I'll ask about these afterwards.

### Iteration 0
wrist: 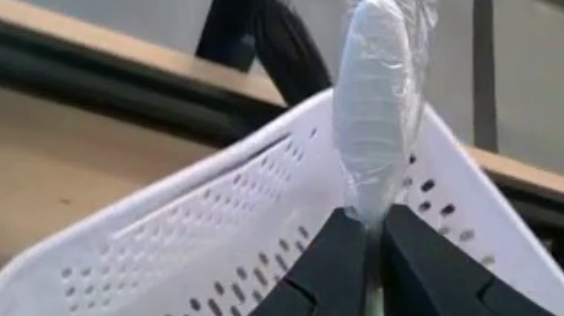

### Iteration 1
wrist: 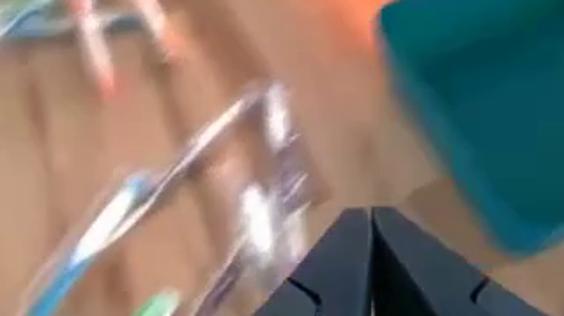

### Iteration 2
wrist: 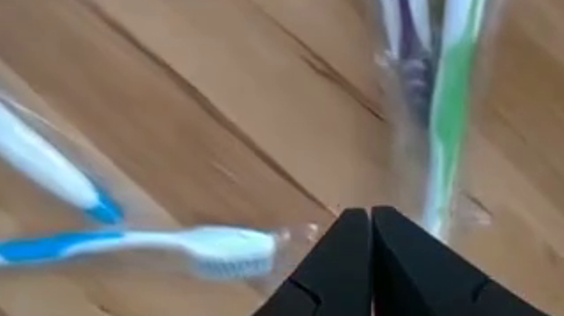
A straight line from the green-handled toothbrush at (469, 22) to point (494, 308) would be 115 millimetres long.
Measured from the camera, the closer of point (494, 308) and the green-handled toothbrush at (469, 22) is point (494, 308).
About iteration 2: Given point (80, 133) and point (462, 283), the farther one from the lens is point (80, 133).
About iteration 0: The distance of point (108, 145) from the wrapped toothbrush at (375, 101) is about 159 millimetres.
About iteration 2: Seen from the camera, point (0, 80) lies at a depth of 209 millimetres.
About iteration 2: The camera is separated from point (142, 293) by 224 millimetres.
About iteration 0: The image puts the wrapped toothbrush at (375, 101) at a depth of 104 millimetres.
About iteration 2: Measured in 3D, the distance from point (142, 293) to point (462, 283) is 173 millimetres.
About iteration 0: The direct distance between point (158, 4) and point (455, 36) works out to 836 millimetres.
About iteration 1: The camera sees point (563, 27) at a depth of 422 millimetres.
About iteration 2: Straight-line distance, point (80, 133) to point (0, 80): 34 millimetres.
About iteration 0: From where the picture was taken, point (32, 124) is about 232 millimetres away.
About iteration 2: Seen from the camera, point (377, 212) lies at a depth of 102 millimetres.
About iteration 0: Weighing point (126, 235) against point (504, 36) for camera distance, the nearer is point (126, 235).
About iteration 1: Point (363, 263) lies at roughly 79 millimetres from the camera.
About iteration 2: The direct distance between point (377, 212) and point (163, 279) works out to 137 millimetres.
